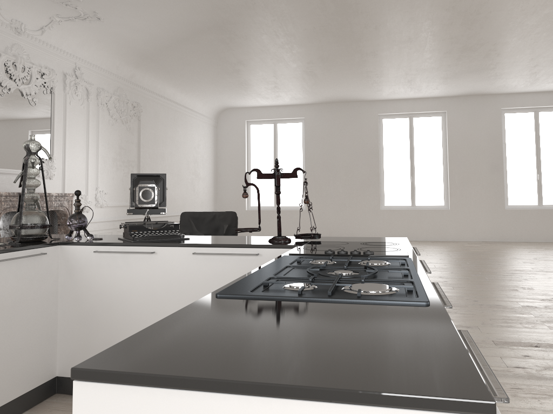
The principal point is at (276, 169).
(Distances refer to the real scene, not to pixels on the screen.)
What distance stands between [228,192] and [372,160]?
13.9 ft

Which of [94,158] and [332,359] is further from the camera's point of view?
[94,158]

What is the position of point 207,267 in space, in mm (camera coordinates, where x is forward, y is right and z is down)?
(2636, -383, 543)

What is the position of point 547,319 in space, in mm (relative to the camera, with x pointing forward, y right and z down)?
(4385, 2488, 1390)

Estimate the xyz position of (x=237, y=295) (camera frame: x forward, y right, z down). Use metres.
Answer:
(1.19, -0.10, 0.31)

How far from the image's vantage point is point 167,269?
2689 millimetres

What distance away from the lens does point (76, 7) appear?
6.64 metres

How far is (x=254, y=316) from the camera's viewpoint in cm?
99

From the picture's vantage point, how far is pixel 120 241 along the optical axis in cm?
286

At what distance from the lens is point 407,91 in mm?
12067

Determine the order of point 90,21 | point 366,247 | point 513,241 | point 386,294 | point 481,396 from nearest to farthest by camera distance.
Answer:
1. point 481,396
2. point 386,294
3. point 366,247
4. point 90,21
5. point 513,241

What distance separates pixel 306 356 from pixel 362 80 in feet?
34.7

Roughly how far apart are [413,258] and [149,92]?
899 cm

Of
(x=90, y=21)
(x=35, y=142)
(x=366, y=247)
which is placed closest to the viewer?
(x=366, y=247)

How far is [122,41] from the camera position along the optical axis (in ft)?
26.4

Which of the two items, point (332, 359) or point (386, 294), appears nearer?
point (332, 359)

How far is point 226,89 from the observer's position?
38.3ft

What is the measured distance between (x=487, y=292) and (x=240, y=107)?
951 centimetres

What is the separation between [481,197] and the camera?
12389 mm

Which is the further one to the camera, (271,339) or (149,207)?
(149,207)

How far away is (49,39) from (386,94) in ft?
26.6

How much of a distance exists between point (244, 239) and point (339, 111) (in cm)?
1079

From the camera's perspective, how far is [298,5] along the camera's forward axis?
6.61 meters
